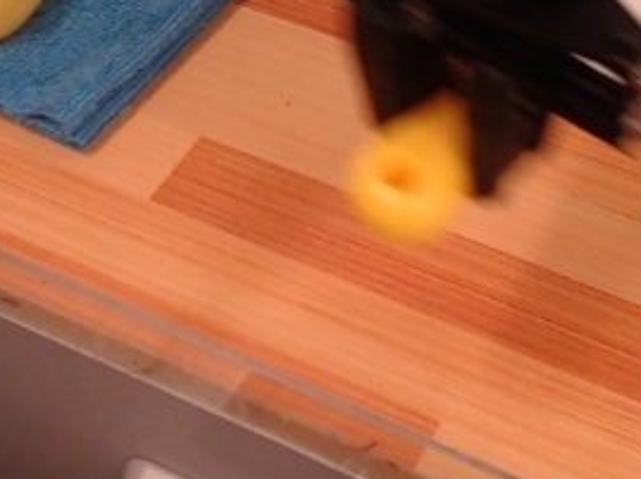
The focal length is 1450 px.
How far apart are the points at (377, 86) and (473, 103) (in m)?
0.035
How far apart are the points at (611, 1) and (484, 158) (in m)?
0.057
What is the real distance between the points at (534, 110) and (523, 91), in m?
0.012
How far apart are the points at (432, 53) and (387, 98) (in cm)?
1.9
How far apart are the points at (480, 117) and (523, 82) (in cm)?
1.9
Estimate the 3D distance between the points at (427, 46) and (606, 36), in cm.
7.1
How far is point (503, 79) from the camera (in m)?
0.340
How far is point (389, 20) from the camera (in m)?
0.363
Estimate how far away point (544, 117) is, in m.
0.379
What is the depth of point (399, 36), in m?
0.370
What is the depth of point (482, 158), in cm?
36.7
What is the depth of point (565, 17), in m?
0.331
